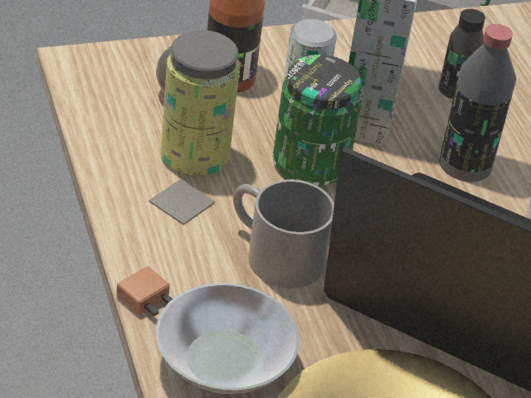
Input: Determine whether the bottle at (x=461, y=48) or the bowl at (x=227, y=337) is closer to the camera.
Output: bowl
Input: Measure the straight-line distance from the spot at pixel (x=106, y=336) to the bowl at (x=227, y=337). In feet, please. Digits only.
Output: 4
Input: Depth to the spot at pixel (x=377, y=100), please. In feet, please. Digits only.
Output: 6
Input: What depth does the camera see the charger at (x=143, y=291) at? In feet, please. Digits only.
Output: 5
